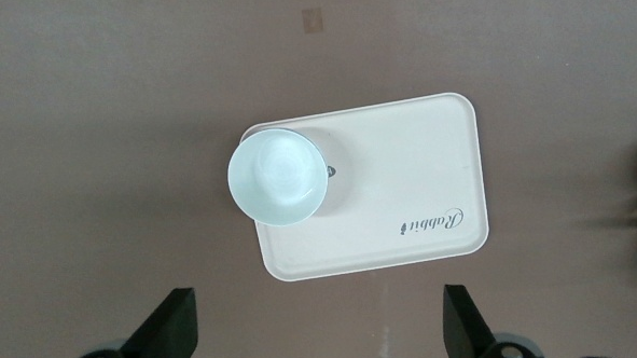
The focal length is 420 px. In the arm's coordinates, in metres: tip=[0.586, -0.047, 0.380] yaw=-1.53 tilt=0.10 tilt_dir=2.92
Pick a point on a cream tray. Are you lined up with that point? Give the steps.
Cream tray: at (409, 186)
Going straight down, the gripper lands at: (347, 130)
Offset right in the image: about 0.079 m
Offset up in the image: about -0.076 m
Image right, in the arm's axes = (cos(yaw), sin(yaw)) = (cos(-1.53), sin(-1.53)) = (0.041, -0.999)
Image up, in the arm's axes = (-sin(yaw), cos(yaw)) = (0.999, 0.041)
Move = offset right * image right + offset up * image up = 0.079 * (0.041, -0.999) + (-0.076) * (0.999, 0.041) = (-0.073, -0.082) m
Goal = tip + move = (0.586, -0.047) + (-0.073, -0.082) = (0.513, -0.129) m
Length of the move = sqrt((-0.073)^2 + (-0.082)^2) = 0.110 m
Lined up (within 0.02 m)? 0.110 >= 0.02, so no
